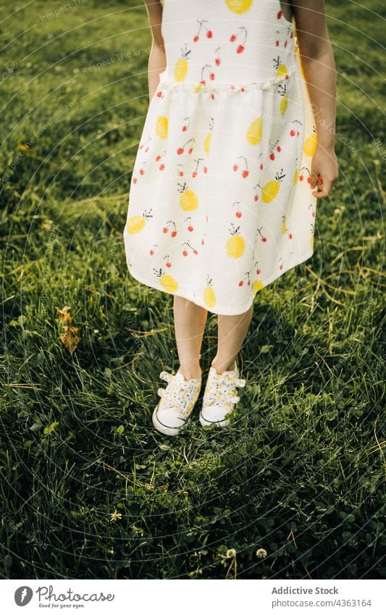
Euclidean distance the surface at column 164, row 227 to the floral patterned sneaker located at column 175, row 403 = 0.43 meters
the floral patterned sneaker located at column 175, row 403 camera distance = 1.92 meters
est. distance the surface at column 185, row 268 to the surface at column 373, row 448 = 0.58 meters
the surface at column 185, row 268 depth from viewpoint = 1.79 meters
